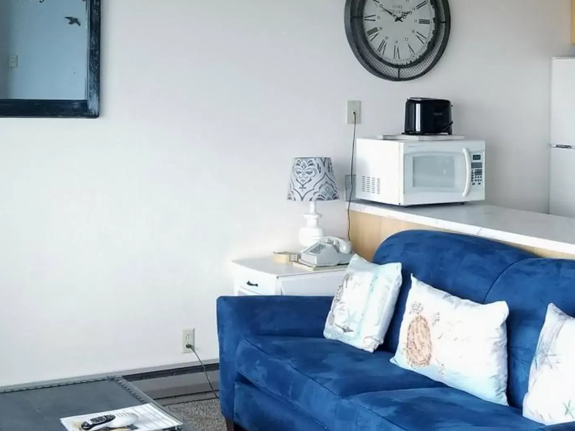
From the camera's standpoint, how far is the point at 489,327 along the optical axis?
3.27 m

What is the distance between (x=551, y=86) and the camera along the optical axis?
5.59m

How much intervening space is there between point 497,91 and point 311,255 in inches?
61.8

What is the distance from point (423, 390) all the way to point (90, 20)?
213 centimetres

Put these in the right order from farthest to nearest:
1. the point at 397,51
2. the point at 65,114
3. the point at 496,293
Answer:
1. the point at 397,51
2. the point at 65,114
3. the point at 496,293

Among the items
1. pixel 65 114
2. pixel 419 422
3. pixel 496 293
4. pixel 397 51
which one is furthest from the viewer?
pixel 397 51

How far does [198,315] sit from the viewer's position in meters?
4.69

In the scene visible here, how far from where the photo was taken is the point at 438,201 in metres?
4.80

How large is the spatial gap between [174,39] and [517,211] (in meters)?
1.73

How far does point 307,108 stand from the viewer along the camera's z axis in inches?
192

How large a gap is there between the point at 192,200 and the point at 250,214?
309mm

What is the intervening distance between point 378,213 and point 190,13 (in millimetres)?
1267

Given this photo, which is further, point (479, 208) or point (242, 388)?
point (479, 208)

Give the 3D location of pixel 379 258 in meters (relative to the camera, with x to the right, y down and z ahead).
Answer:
(0.38, 0.18, 4.28)

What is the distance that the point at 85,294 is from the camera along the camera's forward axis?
4433mm

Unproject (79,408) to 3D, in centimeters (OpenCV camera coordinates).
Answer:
(-63, 59, 311)

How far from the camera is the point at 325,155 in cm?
495

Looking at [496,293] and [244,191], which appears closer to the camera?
[496,293]

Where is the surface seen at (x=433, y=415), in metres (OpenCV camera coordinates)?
(0.42, 0.58, 2.96)

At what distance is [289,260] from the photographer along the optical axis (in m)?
4.69

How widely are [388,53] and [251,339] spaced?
1862 mm

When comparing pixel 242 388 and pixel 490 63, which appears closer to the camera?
pixel 242 388

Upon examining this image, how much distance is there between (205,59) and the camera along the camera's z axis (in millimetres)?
4598
